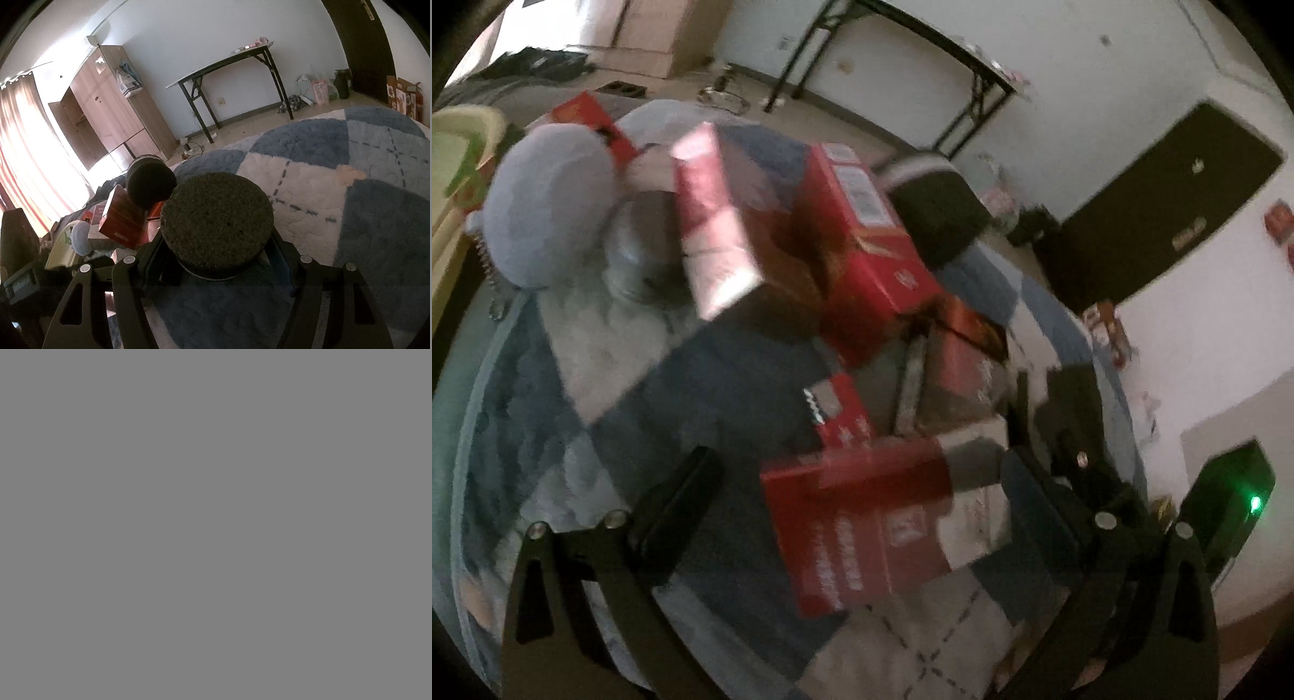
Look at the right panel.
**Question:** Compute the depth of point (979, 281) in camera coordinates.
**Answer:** 10.3 inches

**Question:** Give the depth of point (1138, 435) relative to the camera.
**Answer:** 41.5 inches

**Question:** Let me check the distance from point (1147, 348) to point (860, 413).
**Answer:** 77.7 inches

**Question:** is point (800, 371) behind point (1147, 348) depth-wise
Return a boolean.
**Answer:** false

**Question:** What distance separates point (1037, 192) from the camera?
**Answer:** 76.3 inches

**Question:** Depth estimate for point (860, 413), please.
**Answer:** 6.0 inches

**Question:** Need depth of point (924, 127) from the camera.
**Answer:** 66.9 inches

